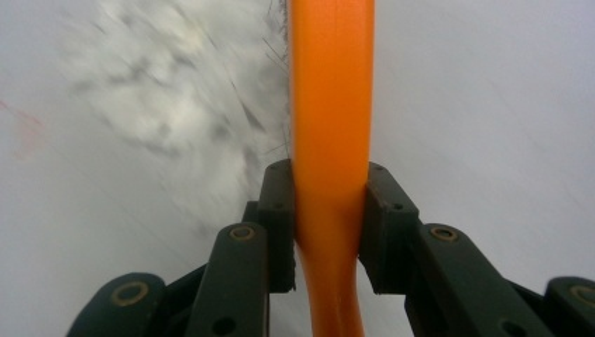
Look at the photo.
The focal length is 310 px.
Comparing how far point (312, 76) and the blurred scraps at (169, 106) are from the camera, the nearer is point (312, 76).
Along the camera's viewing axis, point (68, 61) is 18.1 cm out.
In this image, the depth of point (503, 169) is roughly 16.1 cm.
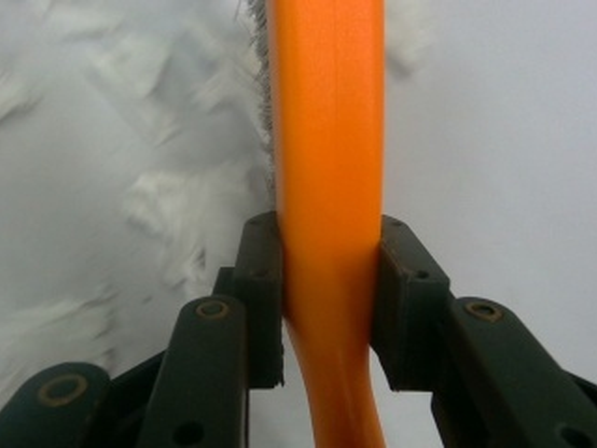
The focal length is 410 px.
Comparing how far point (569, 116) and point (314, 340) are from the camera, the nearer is point (314, 340).
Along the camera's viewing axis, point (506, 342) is 6.4 cm out.
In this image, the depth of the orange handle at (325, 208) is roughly 8.7 cm.
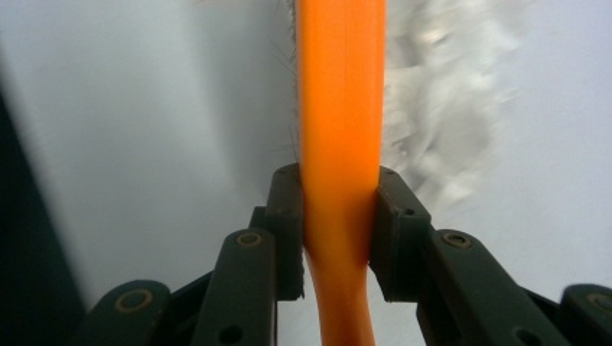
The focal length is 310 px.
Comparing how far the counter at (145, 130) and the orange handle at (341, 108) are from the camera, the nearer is the orange handle.
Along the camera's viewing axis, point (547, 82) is 18.4 cm out.
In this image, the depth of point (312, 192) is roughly 8.9 cm.
